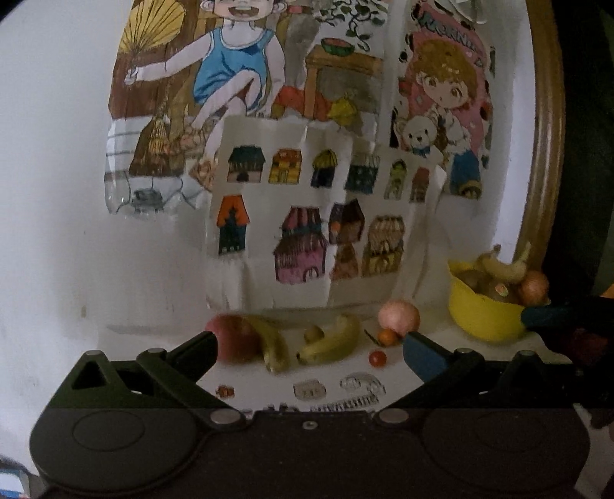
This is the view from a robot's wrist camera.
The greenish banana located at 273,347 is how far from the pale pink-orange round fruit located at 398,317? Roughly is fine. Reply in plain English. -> That's roughly 8 inches.
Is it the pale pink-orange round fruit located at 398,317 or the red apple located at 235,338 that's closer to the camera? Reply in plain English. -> I'd say the red apple.
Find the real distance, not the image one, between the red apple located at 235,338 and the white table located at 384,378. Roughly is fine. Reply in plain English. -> About 8 inches apart.
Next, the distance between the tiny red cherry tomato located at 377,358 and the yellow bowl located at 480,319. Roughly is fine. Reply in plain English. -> Around 8 inches.
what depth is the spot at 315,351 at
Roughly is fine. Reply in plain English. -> Close to 14 inches.
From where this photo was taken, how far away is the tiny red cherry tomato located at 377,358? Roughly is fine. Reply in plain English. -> The depth is 15 inches.
